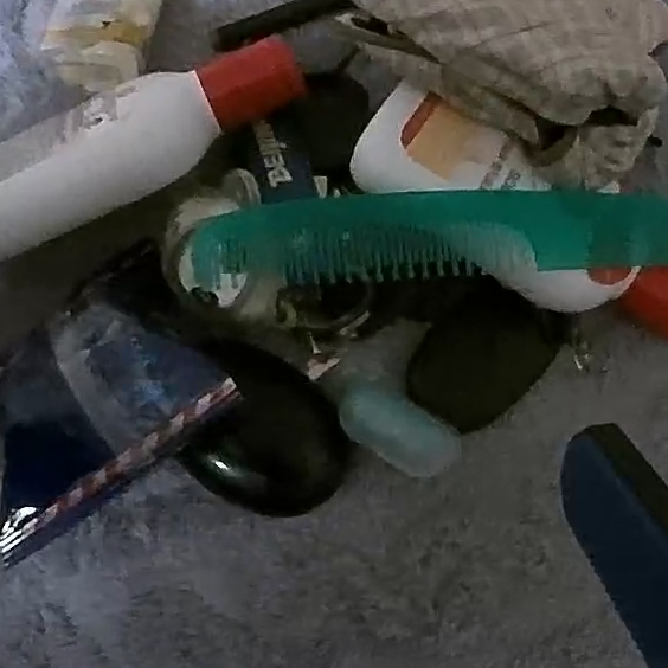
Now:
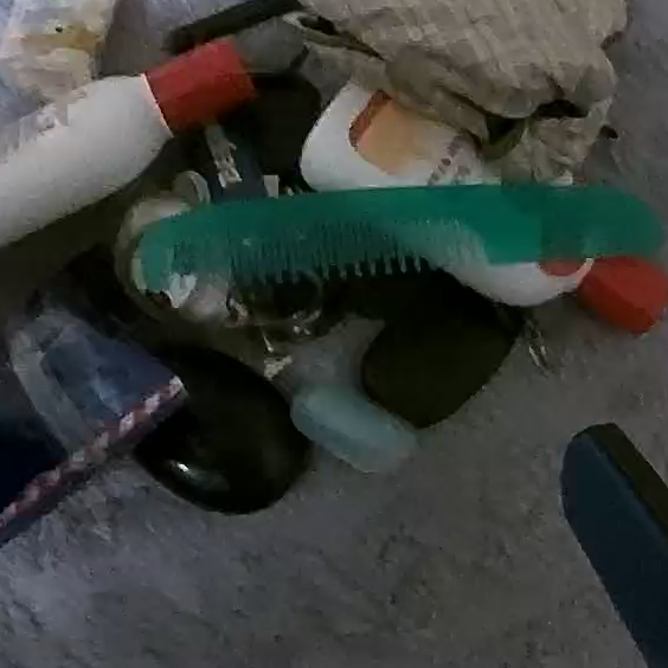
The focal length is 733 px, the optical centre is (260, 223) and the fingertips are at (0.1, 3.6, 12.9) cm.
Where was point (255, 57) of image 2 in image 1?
[304, 56]
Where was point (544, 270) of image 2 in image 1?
[592, 277]
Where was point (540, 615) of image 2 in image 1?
[580, 620]
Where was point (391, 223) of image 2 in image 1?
[442, 226]
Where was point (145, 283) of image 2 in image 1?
[193, 282]
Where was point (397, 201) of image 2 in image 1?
[447, 204]
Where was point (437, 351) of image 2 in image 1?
[483, 355]
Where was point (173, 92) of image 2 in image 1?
[223, 89]
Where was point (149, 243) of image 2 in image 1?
[199, 241]
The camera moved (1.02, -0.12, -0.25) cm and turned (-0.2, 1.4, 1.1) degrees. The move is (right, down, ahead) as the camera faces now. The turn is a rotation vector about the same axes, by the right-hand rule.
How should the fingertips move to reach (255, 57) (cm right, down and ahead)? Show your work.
Same point in image 1: (304, 56)
Lens distortion: small
With the camera's turn undone = (304, 56) rotated by (0.2, -1.4, -1.1) degrees = (283, 53)
Disparity in x = 283 - 255 = 28 px
Pixels from centre = 283 - 260 = 23 px
Depth = (focal length * move right - pixels from centre * move ahead) / disparity = (733 * 1.02 - 23 * (-0.25)) / 28 = (747.66 - (-5.75)) / 28 = 753.41 / 28 = 26.9 cm
Right of the camera = (x - centre x) * depth / focal length = (255 - 260) * 26.9 / 733 = -0.2 cm
Down from the camera = (y - centre y) * depth / focal length = (57 - 223) * 26.9 / 733 = -6.1 cm
From the fingertips = (right, down, depth) - fingertips = (-0.2, -6.1, 26.9) - (0.1, 3.6, 12.9) = (-0.3, -9.7, 14.0) cm
Between the fingers? no
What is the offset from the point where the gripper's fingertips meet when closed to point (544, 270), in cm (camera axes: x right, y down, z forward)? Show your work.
Same point in image 1: (592, 277)
Lens distortion: too large to triangulate
Estimated depth ≈ 21.0 cm
Right of the camera ≈ 8.6 cm
Down from the camera ≈ 1.4 cm
From the fingertips = (right, down, depth) - fingertips = (8.6, 1.4, 21.0) - (0.1, 3.6, 12.9) = (8.5, -2.2, 8.1) cm
Between the fingers? no
